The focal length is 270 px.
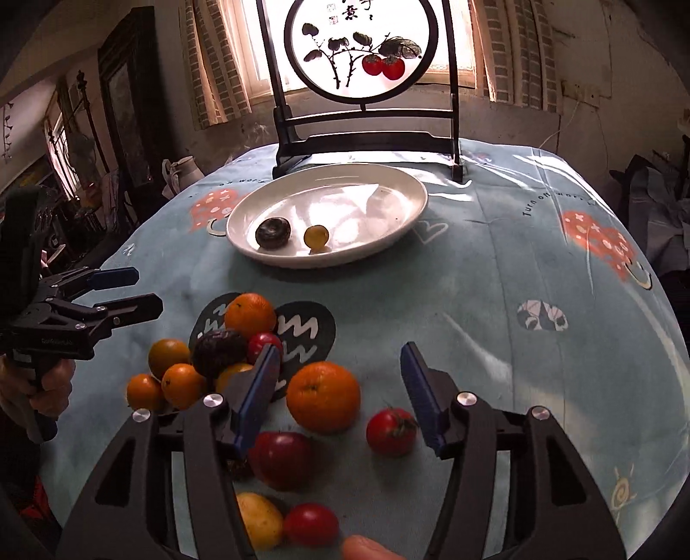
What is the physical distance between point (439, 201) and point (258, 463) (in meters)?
0.36

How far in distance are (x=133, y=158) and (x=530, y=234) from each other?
1.98m

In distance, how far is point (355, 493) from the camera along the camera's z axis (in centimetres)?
11.9

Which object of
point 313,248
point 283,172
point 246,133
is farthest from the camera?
point 246,133

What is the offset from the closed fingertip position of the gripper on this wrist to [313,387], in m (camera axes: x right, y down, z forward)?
(-0.017, 0.024, 0.013)

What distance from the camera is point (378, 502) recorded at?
112 mm

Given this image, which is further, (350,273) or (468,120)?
(468,120)

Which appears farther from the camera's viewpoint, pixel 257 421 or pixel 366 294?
pixel 366 294

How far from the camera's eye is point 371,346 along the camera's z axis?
7.65 inches

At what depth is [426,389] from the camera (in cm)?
8.5

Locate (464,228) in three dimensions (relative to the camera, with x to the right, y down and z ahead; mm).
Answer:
(143, -62, 283)

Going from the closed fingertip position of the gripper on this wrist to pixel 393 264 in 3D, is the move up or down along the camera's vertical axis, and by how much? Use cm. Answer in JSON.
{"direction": "up", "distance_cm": 5.3}

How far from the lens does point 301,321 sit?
0.22 metres

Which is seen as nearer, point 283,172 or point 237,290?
point 237,290

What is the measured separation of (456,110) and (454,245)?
0.918ft

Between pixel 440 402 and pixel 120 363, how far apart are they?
310 millimetres

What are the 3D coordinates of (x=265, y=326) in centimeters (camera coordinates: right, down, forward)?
(-6.0, 3.6, 20.1)

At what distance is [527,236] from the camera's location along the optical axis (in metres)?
0.25

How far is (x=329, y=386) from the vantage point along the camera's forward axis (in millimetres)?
142

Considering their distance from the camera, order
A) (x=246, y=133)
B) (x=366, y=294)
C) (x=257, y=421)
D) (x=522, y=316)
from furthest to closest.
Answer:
(x=246, y=133) → (x=366, y=294) → (x=522, y=316) → (x=257, y=421)

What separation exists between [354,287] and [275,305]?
2.95 inches

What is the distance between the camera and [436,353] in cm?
17.9

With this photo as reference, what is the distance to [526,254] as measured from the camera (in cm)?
22.7

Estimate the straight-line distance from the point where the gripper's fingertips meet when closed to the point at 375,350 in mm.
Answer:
68

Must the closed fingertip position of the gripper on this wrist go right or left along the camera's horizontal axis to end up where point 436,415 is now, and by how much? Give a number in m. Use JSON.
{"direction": "right", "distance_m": 0.029}

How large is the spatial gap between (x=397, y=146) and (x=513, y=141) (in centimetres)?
76.5

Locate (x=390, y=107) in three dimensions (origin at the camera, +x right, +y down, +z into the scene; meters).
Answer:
(0.200, -0.708, 0.902)
